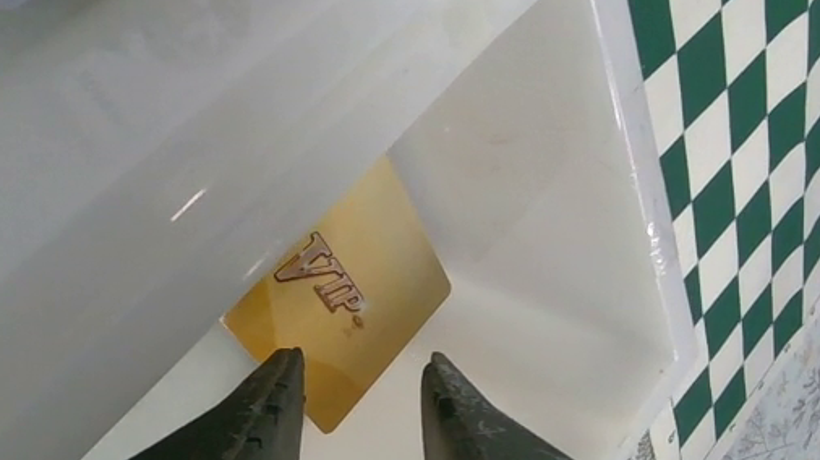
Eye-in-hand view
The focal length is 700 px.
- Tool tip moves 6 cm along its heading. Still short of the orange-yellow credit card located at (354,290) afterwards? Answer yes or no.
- no
